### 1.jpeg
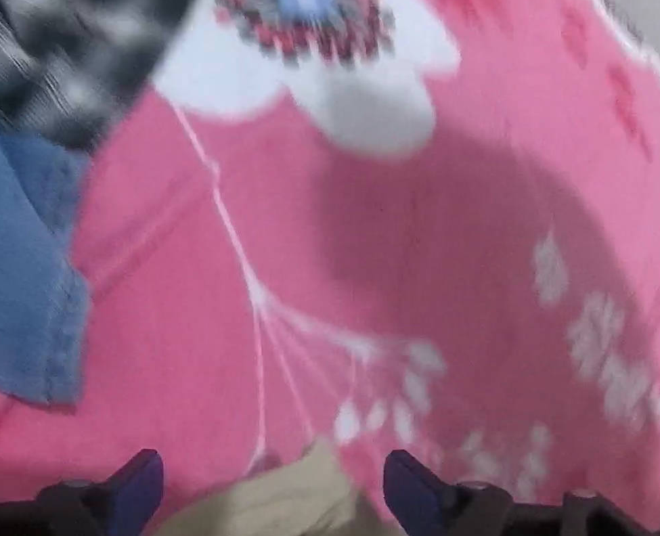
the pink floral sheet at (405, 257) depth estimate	9.8 inches.
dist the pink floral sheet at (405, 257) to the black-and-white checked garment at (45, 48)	8.1 inches.
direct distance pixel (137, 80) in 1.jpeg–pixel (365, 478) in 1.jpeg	8.4 inches.
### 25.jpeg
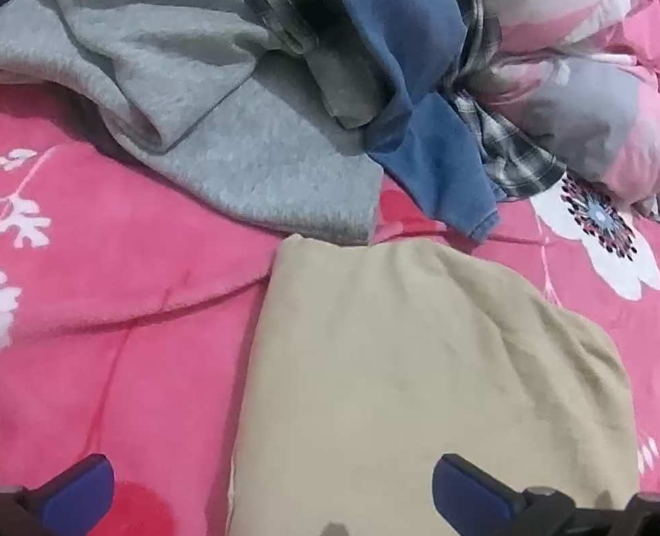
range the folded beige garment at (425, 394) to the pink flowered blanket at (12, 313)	8.7 inches.
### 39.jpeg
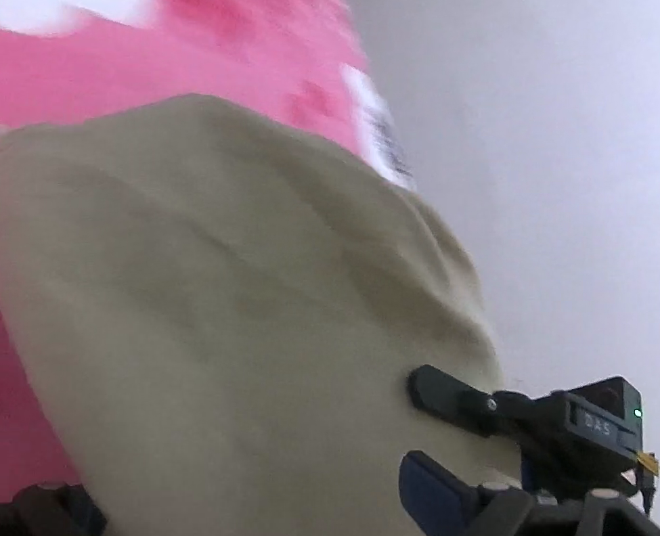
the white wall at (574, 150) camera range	49.5 inches.
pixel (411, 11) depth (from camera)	60.0 inches.
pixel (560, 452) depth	9.3 inches.
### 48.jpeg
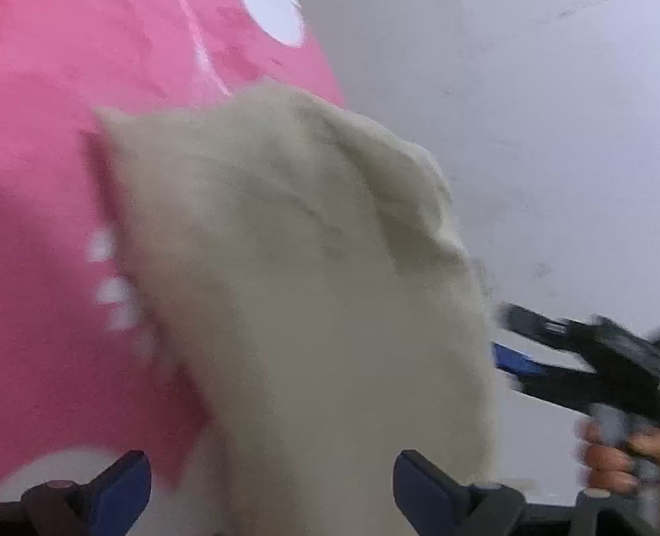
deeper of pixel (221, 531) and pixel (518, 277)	Pixel (518, 277).
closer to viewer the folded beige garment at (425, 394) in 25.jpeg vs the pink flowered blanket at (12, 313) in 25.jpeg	The pink flowered blanket.
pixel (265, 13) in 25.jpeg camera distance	13.5 inches.
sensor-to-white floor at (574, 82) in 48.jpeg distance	33.0 inches.
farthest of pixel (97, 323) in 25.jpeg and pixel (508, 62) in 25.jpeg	Pixel (508, 62) in 25.jpeg.
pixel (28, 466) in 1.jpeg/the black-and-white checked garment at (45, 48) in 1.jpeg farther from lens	The black-and-white checked garment at (45, 48) in 1.jpeg.
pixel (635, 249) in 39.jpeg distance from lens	45.7 inches.
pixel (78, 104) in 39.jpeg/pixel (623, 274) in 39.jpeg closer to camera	Pixel (78, 104) in 39.jpeg.
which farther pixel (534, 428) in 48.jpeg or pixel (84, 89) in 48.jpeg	Pixel (534, 428) in 48.jpeg.
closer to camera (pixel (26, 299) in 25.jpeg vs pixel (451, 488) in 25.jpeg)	Pixel (451, 488) in 25.jpeg.
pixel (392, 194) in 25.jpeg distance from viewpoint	16.0 inches.
